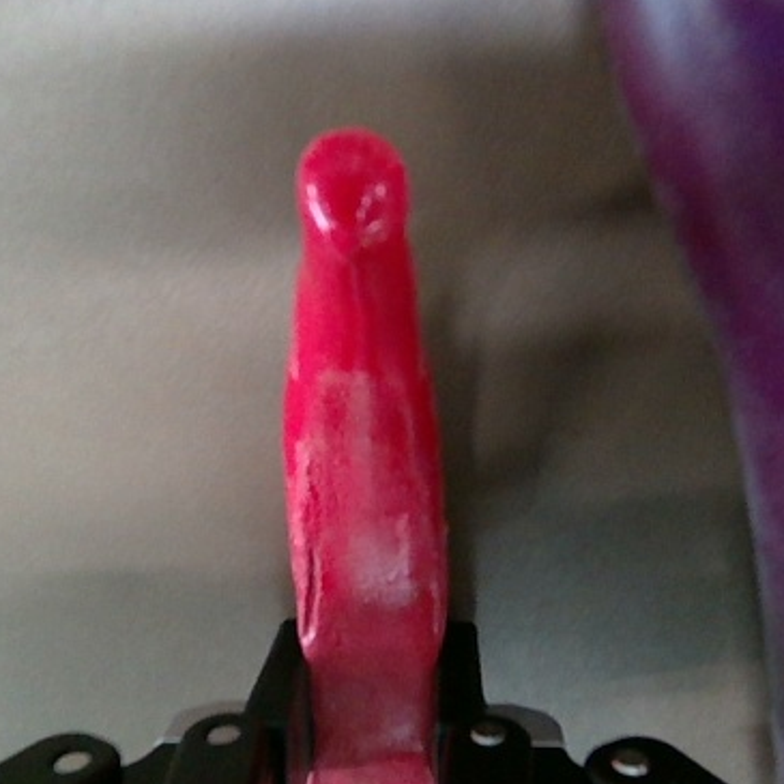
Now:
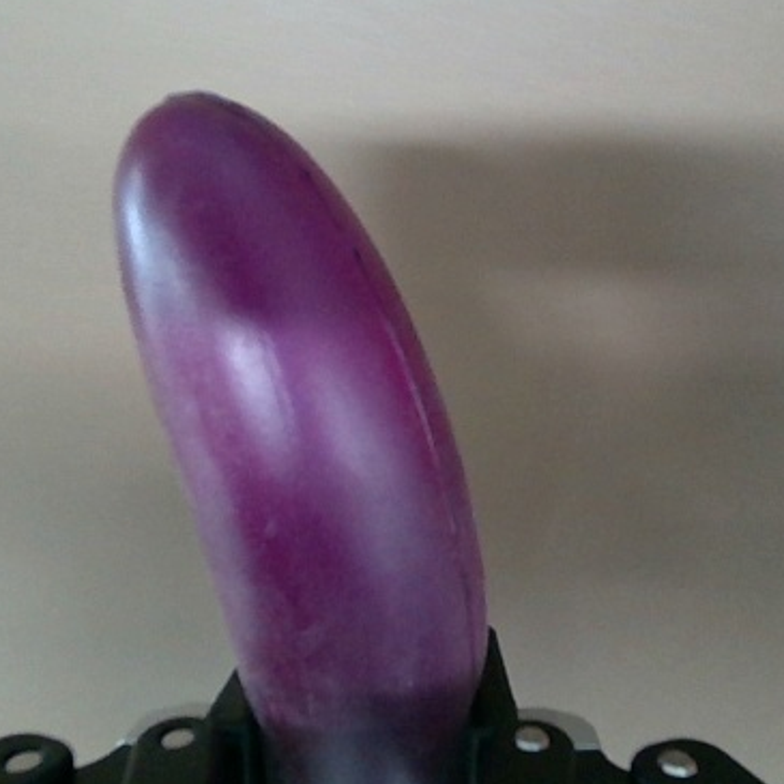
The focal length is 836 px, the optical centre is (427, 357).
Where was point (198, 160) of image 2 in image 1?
moved
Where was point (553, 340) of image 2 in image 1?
[477, 104]
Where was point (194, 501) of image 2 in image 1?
moved
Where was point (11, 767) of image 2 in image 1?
on the gripper
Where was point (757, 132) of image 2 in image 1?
out of view
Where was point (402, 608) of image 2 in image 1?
moved
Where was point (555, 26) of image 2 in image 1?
out of view
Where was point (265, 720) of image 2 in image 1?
on the gripper
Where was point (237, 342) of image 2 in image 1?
moved
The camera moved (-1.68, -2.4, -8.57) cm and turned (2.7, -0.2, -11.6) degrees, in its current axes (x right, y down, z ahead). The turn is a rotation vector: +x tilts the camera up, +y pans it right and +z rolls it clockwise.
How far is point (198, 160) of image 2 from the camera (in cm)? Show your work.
Match in image 1: it moved, so can't triangulate
Depth: about 9.2 cm
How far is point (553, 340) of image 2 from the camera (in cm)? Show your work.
Match in image 1: (477, 104)
Lens distortion: small
Corrected for the turn = (477, 104) rotated by (-2.7, 0.2, 11.6) degrees = (525, 161)
Disparity in y = 161 - 340 = -179 px
Pixels from centre = 161 - 357 = -196 px
Depth = (focal length * move down - pixels from centre * move ahead) / disparity = (836 * (-2.4) - (-196) * (-8.57)) / (-179) = (-2006.4 - 1679.72) / (-179) = -3686.12 / (-179) = 20.6 cm
